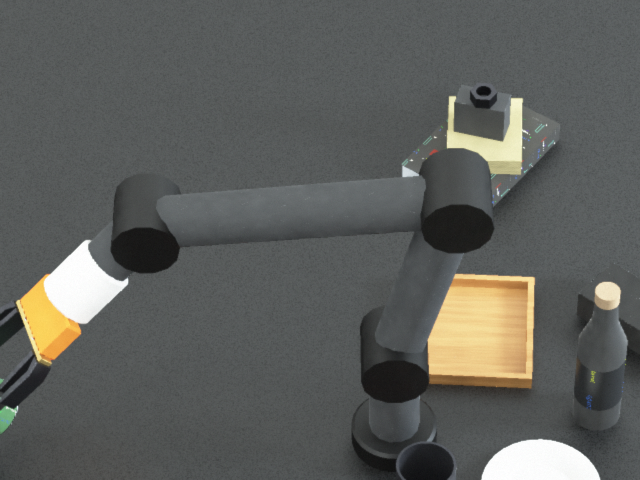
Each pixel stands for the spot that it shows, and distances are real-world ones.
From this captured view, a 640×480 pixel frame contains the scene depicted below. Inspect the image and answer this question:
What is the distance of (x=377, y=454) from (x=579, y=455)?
25.1 cm

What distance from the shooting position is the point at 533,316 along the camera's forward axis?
3.208 m

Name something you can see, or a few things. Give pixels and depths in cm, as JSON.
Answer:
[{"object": "nut", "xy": [482, 100], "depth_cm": 332.6}, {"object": "tray", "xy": [484, 333], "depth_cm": 321.1}]

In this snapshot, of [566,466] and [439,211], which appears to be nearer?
[439,211]

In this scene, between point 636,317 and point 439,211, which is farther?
point 636,317

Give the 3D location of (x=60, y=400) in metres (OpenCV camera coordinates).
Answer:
(-0.332, 0.205, 3.153)

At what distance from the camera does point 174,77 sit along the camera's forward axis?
11.668ft

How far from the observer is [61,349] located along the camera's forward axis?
2960mm

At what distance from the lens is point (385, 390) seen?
116.40 inches

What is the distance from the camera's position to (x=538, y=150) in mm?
3411

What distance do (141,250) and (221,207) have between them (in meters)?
0.116

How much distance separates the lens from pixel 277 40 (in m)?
3.606

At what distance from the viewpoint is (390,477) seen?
305.9cm

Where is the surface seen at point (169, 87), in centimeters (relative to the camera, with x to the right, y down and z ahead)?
(-21.6, -21.9, 354.3)

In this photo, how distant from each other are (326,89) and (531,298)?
1.639 ft

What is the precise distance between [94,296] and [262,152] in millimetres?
580

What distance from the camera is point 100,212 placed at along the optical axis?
337.7cm

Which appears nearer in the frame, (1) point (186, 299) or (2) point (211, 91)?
(1) point (186, 299)
